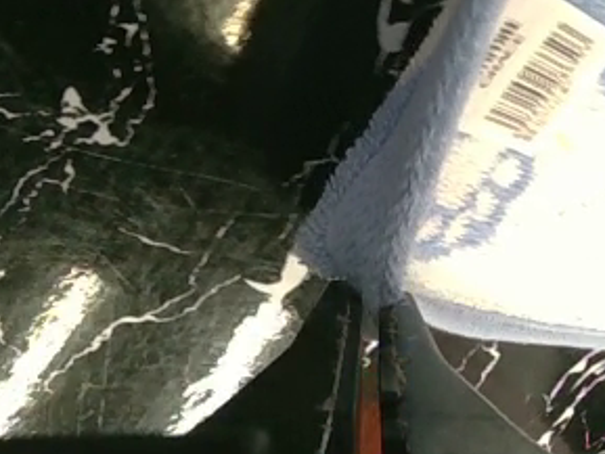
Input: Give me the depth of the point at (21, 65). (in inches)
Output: That's 4 inches.
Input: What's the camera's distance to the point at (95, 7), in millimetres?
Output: Somewhere near 111 millimetres.
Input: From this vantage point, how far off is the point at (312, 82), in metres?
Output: I'd estimate 0.13 metres.
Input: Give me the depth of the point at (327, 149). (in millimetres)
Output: Roughly 147 millimetres from the viewpoint.
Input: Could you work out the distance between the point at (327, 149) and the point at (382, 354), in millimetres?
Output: About 51 millimetres apart.
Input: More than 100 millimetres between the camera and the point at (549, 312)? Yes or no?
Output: yes
